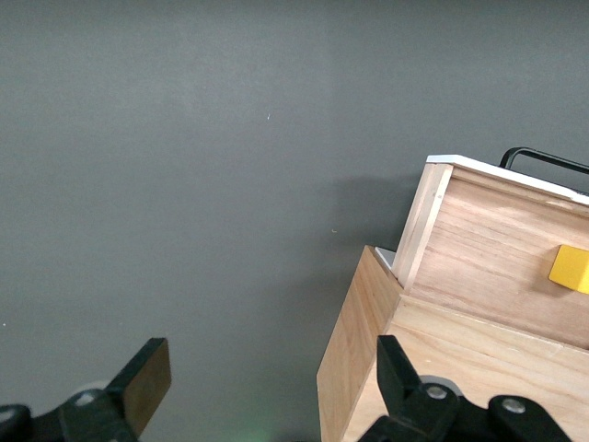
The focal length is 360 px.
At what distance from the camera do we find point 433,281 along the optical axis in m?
0.458

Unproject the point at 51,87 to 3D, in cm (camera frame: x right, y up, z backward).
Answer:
(-37.2, 20.7, -53.4)

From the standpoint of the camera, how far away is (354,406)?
0.411 meters

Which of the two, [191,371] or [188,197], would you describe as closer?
[188,197]

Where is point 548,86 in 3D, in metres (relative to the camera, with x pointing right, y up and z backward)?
(0.376, 0.207, -0.528)

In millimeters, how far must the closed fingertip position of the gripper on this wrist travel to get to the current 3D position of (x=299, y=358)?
504

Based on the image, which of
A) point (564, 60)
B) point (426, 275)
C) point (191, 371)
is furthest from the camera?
point (191, 371)

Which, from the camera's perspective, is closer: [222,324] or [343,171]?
[343,171]

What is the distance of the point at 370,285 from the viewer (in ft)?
1.622

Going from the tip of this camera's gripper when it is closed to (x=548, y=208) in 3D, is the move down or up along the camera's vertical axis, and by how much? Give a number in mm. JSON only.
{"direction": "up", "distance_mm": 82}

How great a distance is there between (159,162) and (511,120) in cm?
54.6

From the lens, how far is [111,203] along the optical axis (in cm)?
57.3

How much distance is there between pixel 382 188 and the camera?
0.565m

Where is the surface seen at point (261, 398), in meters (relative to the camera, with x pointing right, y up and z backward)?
(-0.066, -0.320, -0.656)

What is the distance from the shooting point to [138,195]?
0.570 metres

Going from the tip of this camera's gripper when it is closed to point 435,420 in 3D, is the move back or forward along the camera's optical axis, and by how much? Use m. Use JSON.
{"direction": "back", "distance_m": 0.071}

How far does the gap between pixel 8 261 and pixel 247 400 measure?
47.8 cm

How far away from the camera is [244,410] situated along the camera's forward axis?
663mm

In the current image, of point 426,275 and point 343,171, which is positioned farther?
point 343,171

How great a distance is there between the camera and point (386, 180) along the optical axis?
1.844 ft

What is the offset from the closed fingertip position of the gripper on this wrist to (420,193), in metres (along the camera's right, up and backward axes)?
(0.164, 0.101, -0.282)

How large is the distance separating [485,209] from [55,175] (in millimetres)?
632

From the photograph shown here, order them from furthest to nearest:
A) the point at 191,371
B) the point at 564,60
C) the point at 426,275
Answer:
the point at 191,371 → the point at 564,60 → the point at 426,275

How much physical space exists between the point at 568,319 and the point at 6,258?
2.813 feet

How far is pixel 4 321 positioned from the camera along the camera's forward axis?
624 mm

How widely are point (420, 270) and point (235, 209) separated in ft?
0.967

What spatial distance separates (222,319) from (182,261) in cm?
12.4
